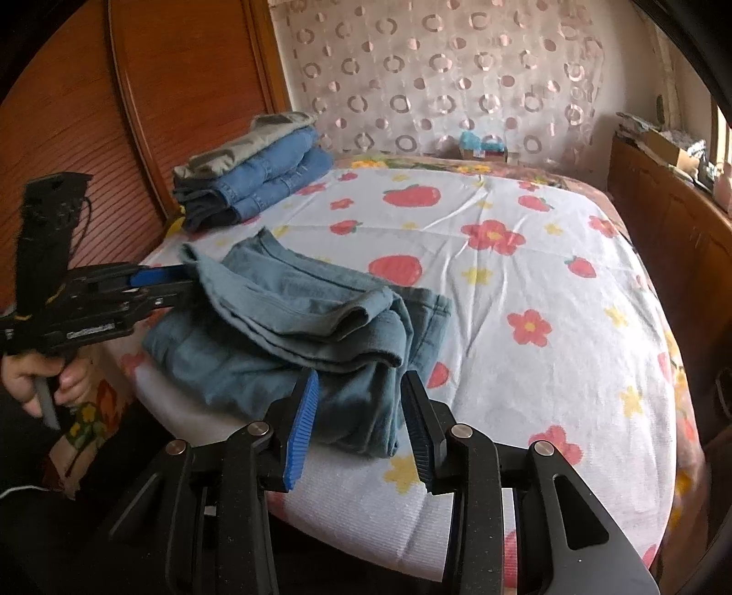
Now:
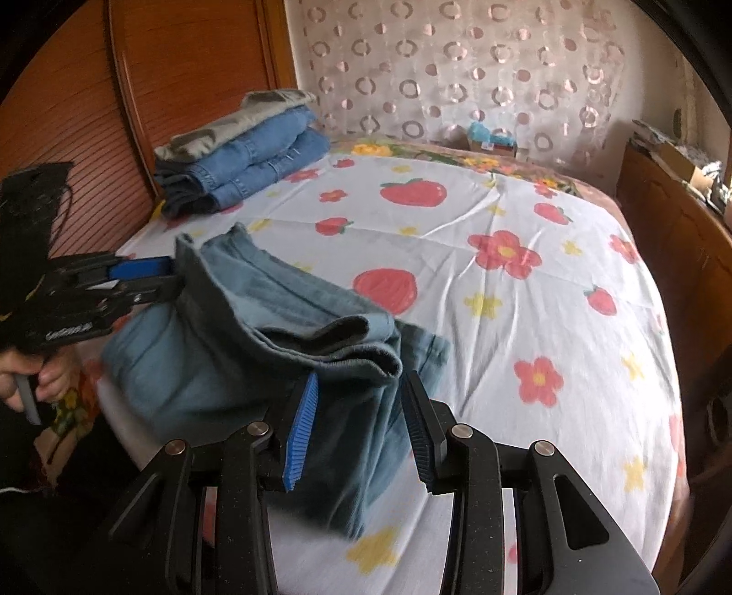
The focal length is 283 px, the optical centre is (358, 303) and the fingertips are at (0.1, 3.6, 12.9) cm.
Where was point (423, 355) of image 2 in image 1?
[431, 310]
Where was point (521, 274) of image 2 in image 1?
[508, 251]
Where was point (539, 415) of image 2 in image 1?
[533, 353]
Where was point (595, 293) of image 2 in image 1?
[575, 261]
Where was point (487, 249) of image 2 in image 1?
[477, 235]
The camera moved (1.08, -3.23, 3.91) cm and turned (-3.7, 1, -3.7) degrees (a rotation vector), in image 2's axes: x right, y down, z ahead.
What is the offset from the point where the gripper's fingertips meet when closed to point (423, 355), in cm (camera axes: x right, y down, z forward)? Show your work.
Same point in image 1: (431, 310)
Lens distortion: small
Without the rotation = (431, 310) rotated by (3.7, -1, 3.7) degrees = (426, 296)
Disparity in y = 296 - 355 = -59 px
Pixels from centre = 296 - 303 = -7 px
Depth = (focal length * move down - pixels from centre * move ahead) / disparity = (283 * (-3.23) - (-7) * 3.91) / (-59) = (-914.09 - (-27.37)) / (-59) = -886.72 / (-59) = 15.0 cm
Right of the camera: about 3.6 cm
Down from the camera: about 2.9 cm
Offset = (right, down, depth) - fingertips = (3.6, 2.9, 15.0) - (0.1, 3.6, 12.9) = (3.5, -0.7, 2.1) cm
If I closed now, would that point be between the fingertips? no
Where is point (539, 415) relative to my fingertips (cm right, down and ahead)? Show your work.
Same point in image 1: (533, 353)
Lens distortion: too large to triangulate
Estimated depth: about 12.4 cm
Right of the camera: about 10.0 cm
Down from the camera: about 6.2 cm
Offset = (right, down, depth) - fingertips = (10.0, 6.2, 12.4) - (0.1, 3.6, 12.9) = (9.9, 2.6, -0.5) cm
If I closed now, would that point be between the fingertips? no
